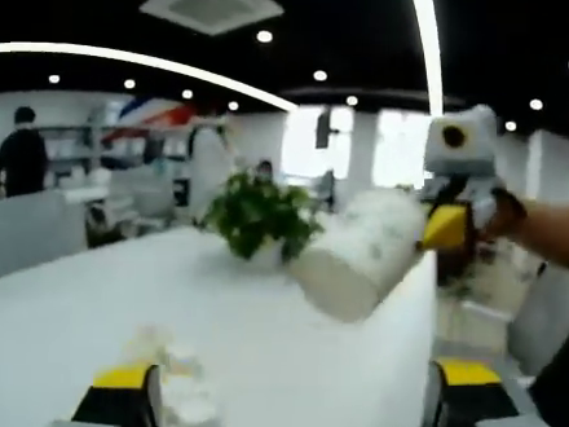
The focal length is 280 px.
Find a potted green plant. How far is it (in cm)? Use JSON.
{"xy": [259, 215], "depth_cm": 77.3}
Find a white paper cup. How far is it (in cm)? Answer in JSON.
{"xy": [360, 269], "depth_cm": 13.3}
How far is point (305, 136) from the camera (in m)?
5.681
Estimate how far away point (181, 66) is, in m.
3.177
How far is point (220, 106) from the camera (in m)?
5.940
